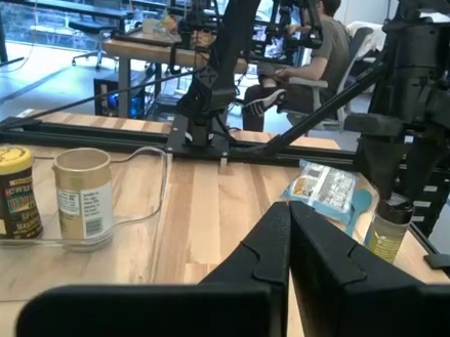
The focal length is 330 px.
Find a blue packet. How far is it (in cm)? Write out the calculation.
Pixel: (324, 184)
Edges: (298, 177), (352, 200)
Size in pixels = sqrt((352 - 298)^2 + (200 - 177)^2) = 59 px
Real size ≈ 9.9 cm
Distance from the camera = focal length * real size / size in pixels = 330 * 9.9 / 59 = 55.4 cm
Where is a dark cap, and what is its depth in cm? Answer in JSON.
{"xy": [397, 207], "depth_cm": 41.4}
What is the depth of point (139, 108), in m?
2.339
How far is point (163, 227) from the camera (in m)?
0.468
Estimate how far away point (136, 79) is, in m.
2.252
